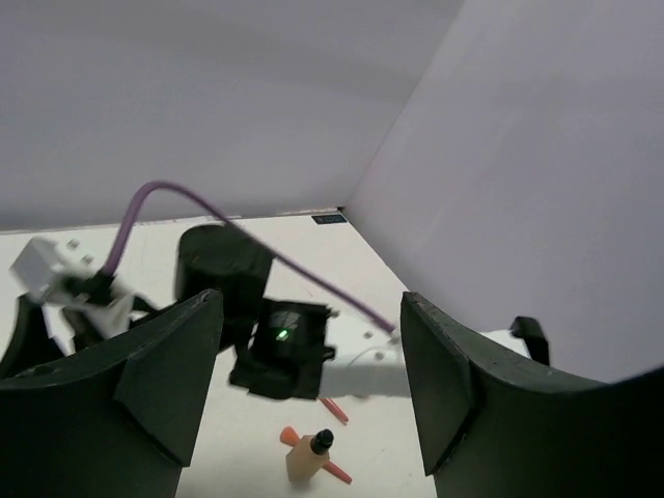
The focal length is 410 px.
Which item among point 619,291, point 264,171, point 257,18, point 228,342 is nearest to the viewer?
point 228,342

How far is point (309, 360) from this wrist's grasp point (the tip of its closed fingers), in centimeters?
19.4

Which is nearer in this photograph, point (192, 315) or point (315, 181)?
point (192, 315)

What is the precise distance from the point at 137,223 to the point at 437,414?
0.781 meters

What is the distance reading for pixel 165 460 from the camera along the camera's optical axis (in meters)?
0.099

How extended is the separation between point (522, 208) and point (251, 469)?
68.8cm

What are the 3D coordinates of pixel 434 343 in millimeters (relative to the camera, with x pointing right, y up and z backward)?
(28, -23, -103)

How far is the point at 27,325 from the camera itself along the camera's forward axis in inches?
11.19

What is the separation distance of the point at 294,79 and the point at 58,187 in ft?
1.453

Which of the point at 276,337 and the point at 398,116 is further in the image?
the point at 398,116

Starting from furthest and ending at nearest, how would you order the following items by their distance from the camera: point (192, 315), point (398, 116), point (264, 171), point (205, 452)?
point (398, 116) → point (264, 171) → point (205, 452) → point (192, 315)

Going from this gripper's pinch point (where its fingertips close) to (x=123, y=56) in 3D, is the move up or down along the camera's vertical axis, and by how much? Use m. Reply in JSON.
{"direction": "up", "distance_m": 0.292}

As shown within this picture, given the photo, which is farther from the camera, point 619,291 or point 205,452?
point 619,291

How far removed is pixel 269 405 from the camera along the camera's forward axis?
599 millimetres

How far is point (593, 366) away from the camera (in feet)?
2.501

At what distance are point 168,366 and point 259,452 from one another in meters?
0.506

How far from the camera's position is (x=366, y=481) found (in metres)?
0.576

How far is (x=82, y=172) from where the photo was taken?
0.654 m

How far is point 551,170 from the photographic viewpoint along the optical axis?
2.544 ft

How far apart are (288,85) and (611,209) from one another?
62.2 cm

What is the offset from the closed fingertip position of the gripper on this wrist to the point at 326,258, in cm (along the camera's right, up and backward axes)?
(1.0, 0.4, -77.8)

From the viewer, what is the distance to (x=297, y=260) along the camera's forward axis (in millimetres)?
876

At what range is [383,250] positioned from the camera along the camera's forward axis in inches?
42.85

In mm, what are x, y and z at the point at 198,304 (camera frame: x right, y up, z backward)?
(-39, -16, -126)

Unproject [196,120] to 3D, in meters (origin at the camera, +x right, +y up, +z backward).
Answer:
(-0.221, 0.229, -0.703)

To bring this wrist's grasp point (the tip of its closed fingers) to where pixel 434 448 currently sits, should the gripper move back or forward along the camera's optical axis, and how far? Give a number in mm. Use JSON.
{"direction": "back", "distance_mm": 47}

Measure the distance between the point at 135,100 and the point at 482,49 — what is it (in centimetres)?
68.4
